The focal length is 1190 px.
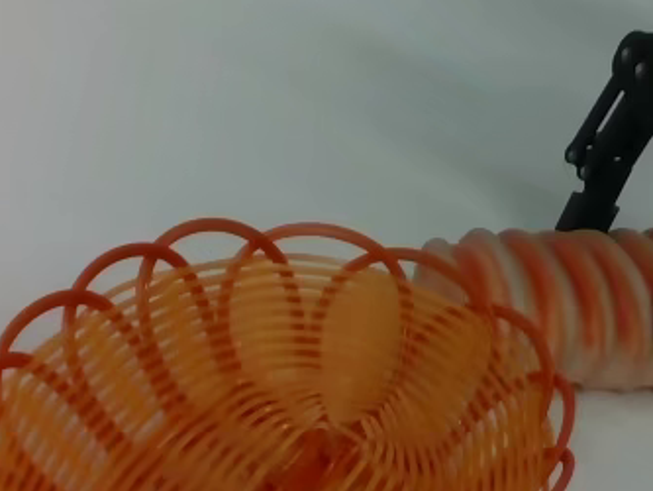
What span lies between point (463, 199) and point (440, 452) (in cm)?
17.4

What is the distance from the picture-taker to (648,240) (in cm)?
39.9

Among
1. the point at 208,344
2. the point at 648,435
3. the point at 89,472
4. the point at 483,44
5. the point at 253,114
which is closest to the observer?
the point at 89,472

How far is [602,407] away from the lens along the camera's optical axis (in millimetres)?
382

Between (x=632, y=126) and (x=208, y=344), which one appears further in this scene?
(x=632, y=126)

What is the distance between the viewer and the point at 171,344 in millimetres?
316

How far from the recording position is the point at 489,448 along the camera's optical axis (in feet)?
1.031

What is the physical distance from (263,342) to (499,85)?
29.0 centimetres

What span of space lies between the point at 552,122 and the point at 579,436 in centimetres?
23.0

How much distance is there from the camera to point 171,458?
0.301 meters

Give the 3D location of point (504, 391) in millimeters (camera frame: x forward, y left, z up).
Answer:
(326, -49, -40)

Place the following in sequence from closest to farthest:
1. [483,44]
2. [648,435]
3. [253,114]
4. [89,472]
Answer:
[89,472]
[648,435]
[253,114]
[483,44]

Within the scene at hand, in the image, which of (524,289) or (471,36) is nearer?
(524,289)

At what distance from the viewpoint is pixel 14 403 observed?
26.4cm

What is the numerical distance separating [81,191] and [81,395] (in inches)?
5.76

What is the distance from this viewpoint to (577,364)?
36.5 cm

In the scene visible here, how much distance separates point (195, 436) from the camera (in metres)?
0.310

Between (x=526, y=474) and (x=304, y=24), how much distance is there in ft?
1.145

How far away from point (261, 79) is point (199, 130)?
64 millimetres

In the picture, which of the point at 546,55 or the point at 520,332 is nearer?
the point at 520,332

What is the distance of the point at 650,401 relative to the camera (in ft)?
1.281

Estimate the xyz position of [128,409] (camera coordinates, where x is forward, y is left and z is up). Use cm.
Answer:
(30.0, 5.0, -4.1)

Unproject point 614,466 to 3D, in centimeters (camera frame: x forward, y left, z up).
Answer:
(35.9, -8.7, -6.7)
